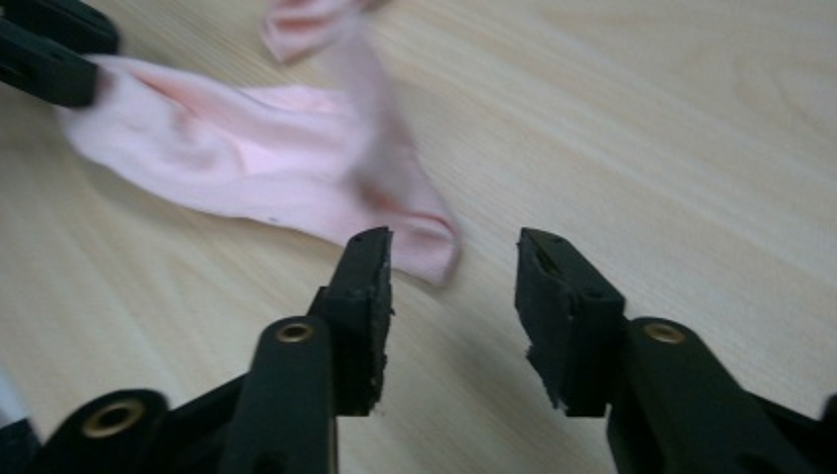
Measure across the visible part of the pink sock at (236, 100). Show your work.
Physical size ≈ 14.6 cm
Opposite edges: (95, 57), (416, 156)
Size in the image = √((416 - 95)² + (156 - 57)²) = 336 px
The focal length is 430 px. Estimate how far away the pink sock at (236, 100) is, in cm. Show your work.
Depth = focal length · physical size / size in the image = 430 · 14.6 / 336 = 18.7 cm
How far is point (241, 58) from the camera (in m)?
0.22
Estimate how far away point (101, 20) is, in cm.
19.0
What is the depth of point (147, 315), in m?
0.16
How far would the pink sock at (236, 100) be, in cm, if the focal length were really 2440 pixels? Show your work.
Depth = focal length · physical size / size in the image = 2440 · 14.6 / 336 = 106.0 cm
